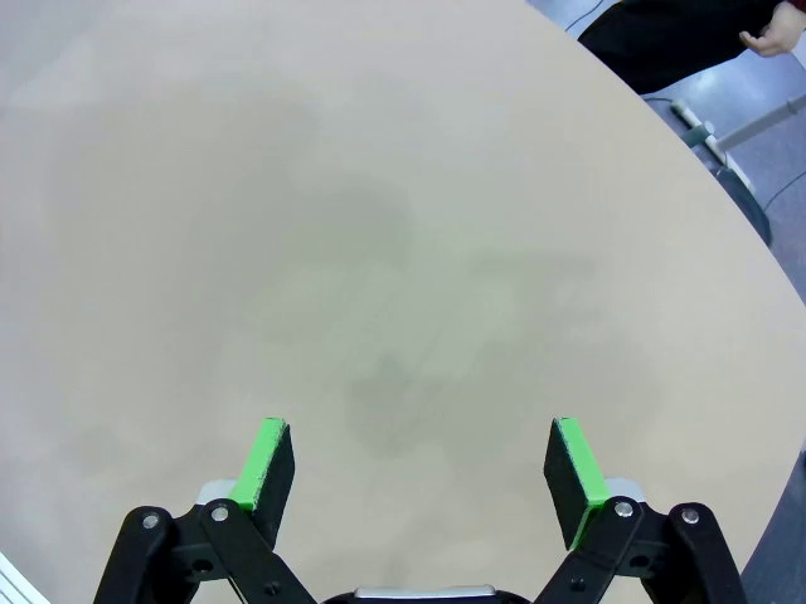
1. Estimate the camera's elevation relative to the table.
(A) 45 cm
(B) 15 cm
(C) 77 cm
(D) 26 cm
(D)
